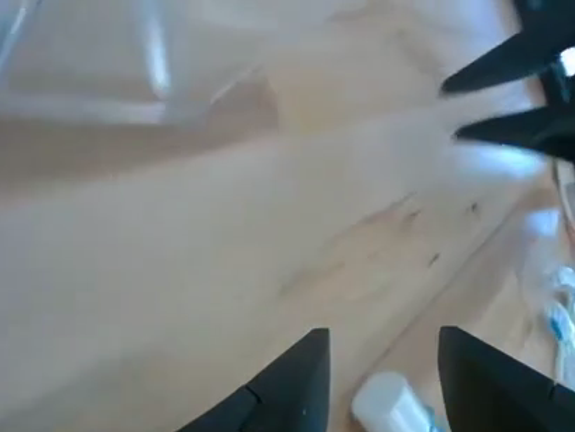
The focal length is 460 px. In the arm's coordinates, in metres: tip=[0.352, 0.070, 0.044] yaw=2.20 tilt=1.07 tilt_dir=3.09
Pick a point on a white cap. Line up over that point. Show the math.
White cap: at (390, 411)
Going straight down, the gripper lands at: (244, 363)
Offset right in the picture ≈ 0.050 m
Offset up in the picture ≈ -0.013 m
Picture right, in the arm's axes = (cos(yaw), sin(yaw)) = (cos(2.20), sin(2.20)) = (-0.589, 0.808)
Picture up, in the arm's axes = (-sin(yaw), cos(yaw)) = (-0.808, -0.589)
Move = offset right × picture right + offset up × picture up = 0.050 × (-0.589, 0.808) + (-0.013) × (-0.808, -0.589) = (-0.019, 0.048) m
Target = tip + move = (0.352, 0.070) + (-0.019, 0.048) = (0.333, 0.118) m
Length of the move = √((-0.019)² + 0.048²) = 0.052 m
Already lined up (within 0.02 m)? 0.052 ≥ 0.02, so no
